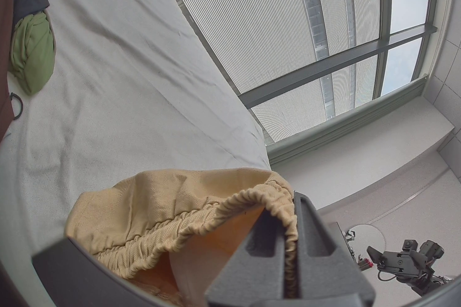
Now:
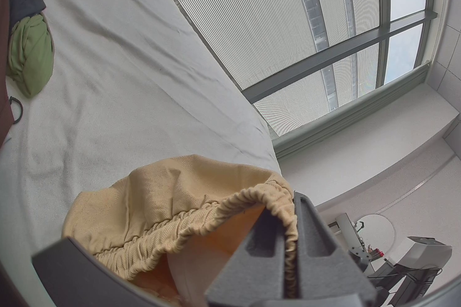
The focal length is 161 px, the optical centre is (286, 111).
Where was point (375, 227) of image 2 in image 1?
[366, 237]
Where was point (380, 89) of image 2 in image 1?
[377, 100]
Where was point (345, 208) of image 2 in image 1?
[336, 217]
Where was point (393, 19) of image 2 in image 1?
[393, 31]
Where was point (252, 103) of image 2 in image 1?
[249, 108]
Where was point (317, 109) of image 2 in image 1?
[313, 117]
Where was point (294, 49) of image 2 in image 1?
[294, 57]
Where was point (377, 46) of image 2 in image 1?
[375, 58]
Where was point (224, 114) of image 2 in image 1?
[220, 118]
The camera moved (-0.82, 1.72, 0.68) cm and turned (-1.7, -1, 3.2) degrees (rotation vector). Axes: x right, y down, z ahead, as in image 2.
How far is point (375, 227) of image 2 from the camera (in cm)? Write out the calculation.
Match in image 1: (366, 237)
Lens distortion: too large to triangulate
Depth by eye ≈ 193.1 cm
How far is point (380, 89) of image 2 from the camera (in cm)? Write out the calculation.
Match in image 1: (377, 100)
Lens distortion: too large to triangulate
Depth by eye ≈ 195.4 cm
